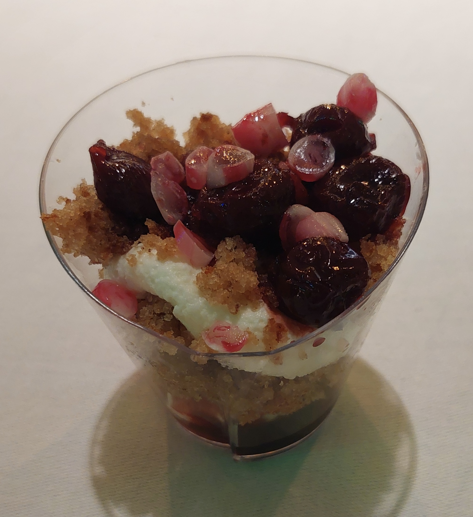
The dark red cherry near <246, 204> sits 13.7 cm from the camera.
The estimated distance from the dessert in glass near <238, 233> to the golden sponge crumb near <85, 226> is 2.9 cm.
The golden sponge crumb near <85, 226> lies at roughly 14.4 cm from the camera.
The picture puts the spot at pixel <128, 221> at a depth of 15.0 cm.
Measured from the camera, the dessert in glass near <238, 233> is 14.0 cm away.
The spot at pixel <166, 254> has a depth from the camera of 13.8 cm.
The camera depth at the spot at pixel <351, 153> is 14.9 cm.
